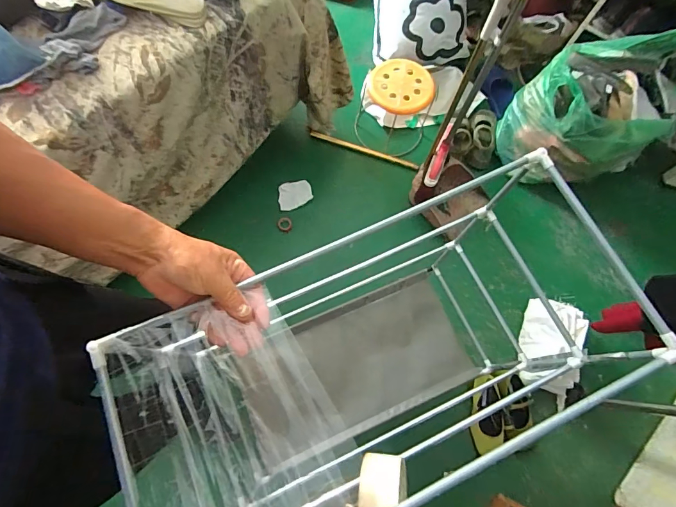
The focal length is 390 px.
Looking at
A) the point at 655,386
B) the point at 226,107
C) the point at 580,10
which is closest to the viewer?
the point at 226,107

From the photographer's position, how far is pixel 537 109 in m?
1.381

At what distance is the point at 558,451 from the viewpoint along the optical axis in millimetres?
1481

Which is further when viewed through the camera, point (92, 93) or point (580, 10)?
point (580, 10)

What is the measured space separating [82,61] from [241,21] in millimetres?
358

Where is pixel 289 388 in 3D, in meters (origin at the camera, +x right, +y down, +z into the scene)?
(-0.051, 0.141, 0.403)

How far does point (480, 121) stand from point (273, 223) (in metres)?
0.943

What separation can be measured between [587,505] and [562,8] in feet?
6.248

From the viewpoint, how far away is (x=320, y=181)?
1550mm

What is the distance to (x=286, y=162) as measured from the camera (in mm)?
1542

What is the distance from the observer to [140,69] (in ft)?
2.711

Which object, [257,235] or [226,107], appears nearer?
[226,107]

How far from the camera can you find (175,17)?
0.850 meters

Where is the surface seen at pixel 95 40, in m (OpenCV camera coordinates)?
(-0.530, -0.465, 0.822)

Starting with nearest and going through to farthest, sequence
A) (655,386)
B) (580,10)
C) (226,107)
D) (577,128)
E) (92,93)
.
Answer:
1. (92,93)
2. (226,107)
3. (577,128)
4. (655,386)
5. (580,10)

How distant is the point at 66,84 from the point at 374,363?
905mm

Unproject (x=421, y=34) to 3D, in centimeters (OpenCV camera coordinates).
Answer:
(32.2, -85.7, 151.4)

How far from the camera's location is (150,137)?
0.925 m

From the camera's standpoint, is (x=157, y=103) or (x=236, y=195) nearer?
(x=157, y=103)

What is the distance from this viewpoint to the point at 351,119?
67.59 inches

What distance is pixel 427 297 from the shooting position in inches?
39.52

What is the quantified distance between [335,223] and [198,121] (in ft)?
2.090

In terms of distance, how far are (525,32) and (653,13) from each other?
43.6 cm
